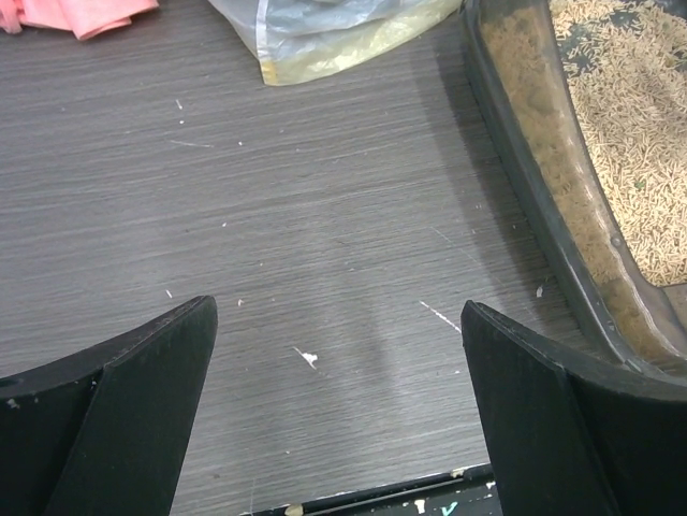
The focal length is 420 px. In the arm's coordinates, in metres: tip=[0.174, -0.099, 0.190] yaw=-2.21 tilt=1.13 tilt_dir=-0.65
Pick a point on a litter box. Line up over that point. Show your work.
Litter box: pixel (523, 69)
Spot straight below the gripper: (332, 338)
Offset right in the image ~ 0.126 m
Offset up in the image ~ 0.174 m
Image right, in the arm's axes = (cos(yaw), sin(yaw)) = (cos(-2.21), sin(-2.21)) = (-0.597, -0.803)
Image up, in the arm's axes = (-sin(yaw), cos(yaw)) = (0.803, -0.597)
Move = offset right * image right + offset up * image up = 0.126 * (-0.597, -0.803) + 0.174 * (0.803, -0.597) = (0.064, -0.205) m
Goal = tip + move = (0.174, -0.099) + (0.064, -0.205) = (0.238, -0.304) m
Distance to move = sqrt(0.064**2 + (-0.205)**2) = 0.215 m
Already lined up (within 0.02 m)? 0.215 >= 0.02, so no
